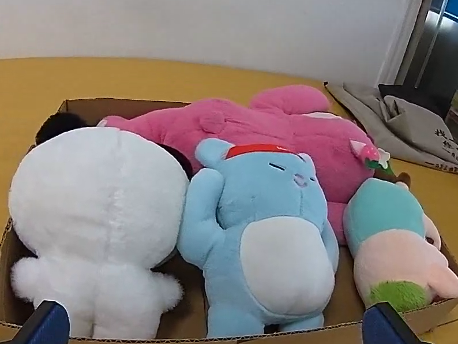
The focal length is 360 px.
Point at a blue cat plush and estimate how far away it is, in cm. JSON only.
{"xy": [257, 233], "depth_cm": 27.3}
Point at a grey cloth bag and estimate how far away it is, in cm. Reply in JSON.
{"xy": [408, 131], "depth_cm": 66.9}
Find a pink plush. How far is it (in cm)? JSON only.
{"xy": [293, 118], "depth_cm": 43.4}
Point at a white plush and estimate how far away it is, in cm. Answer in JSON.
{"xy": [97, 199], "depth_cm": 23.6}
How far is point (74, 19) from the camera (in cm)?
73.2
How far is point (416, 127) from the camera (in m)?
0.706
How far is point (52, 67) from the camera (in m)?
0.722
